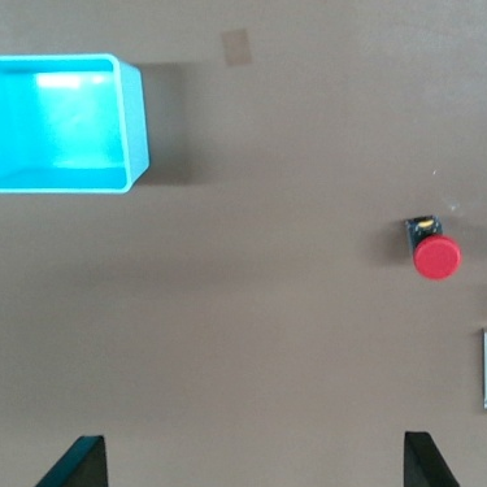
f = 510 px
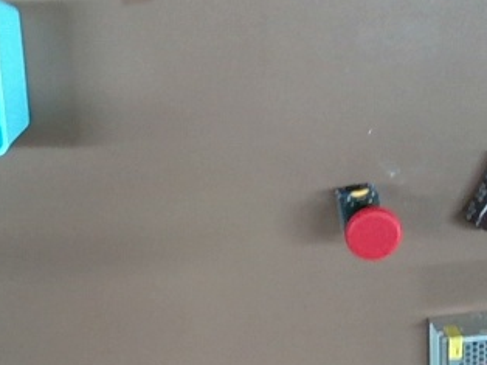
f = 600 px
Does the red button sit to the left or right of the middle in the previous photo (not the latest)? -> right
